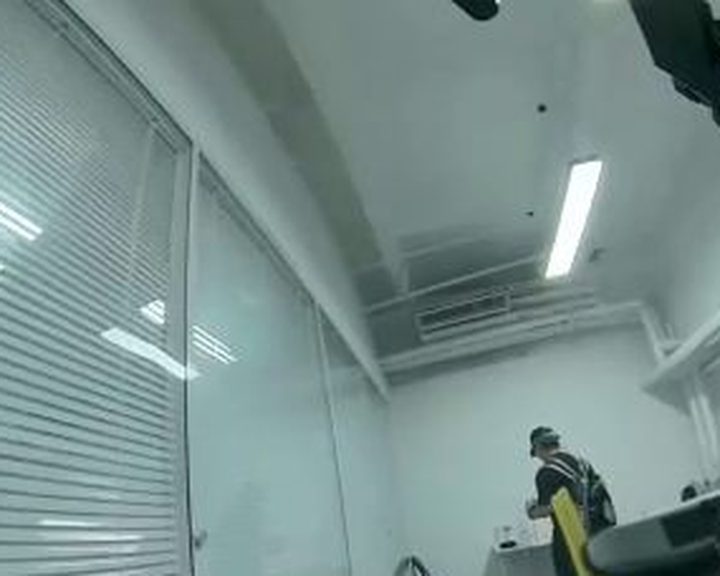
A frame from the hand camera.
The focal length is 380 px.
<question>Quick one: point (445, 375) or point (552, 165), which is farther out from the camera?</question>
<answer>point (445, 375)</answer>
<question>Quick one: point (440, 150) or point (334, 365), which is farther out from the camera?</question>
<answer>point (440, 150)</answer>
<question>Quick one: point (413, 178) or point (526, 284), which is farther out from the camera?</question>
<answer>point (526, 284)</answer>
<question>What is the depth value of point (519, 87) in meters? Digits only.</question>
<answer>2.5</answer>
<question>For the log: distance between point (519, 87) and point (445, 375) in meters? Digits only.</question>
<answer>2.8</answer>
